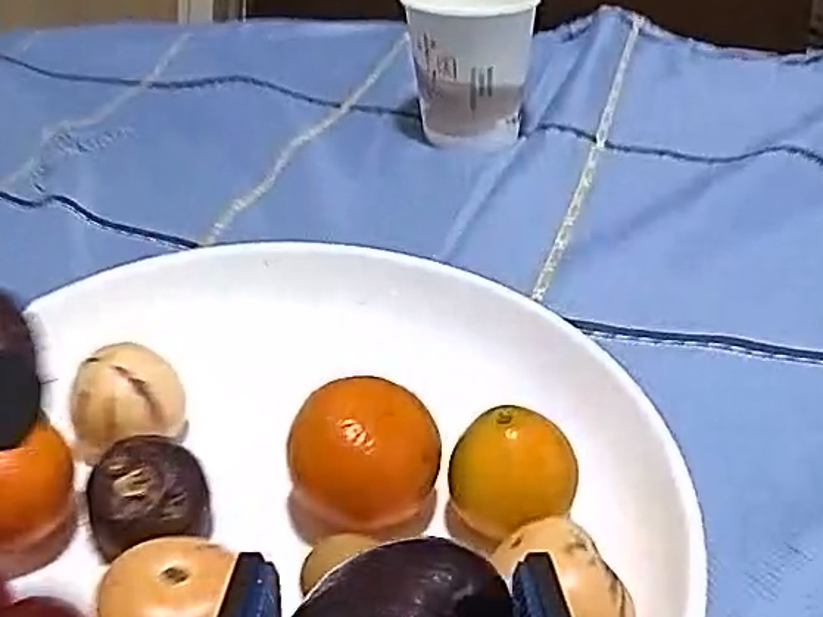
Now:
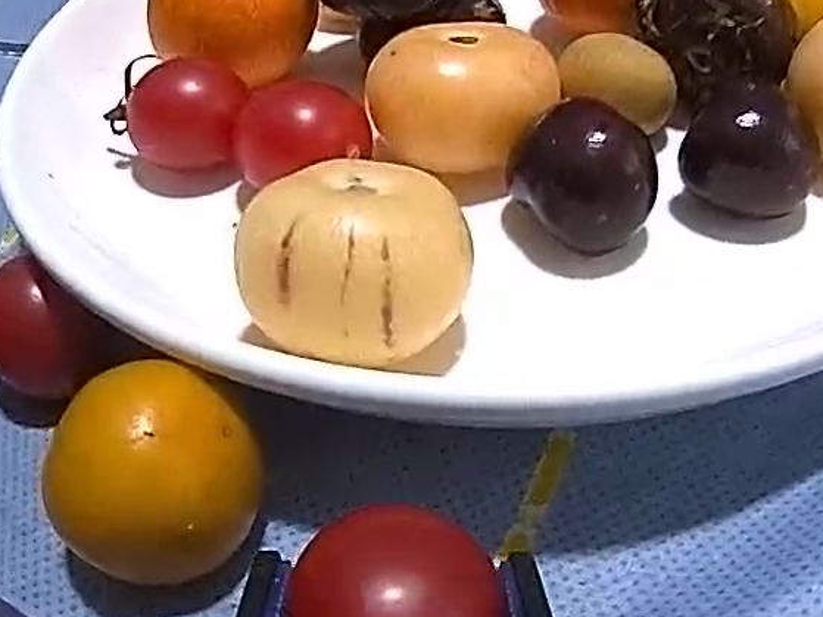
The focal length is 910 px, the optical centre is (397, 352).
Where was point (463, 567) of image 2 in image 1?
out of view
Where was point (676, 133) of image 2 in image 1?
out of view
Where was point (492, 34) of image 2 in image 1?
[203, 564]
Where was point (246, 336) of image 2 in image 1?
out of view
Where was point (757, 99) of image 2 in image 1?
out of view
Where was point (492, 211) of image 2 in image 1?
out of view
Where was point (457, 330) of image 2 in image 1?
out of view
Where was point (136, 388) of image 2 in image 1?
out of view
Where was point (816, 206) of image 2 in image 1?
out of view
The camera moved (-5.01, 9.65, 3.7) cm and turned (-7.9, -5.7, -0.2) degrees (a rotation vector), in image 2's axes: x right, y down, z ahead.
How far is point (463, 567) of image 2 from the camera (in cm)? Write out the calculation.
In image 1: out of view, so can't triangulate
Depth by eye ≈ 11.2 cm
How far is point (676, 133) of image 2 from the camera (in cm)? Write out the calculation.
In image 1: out of view, so can't triangulate
Depth by eye ≈ 21.5 cm
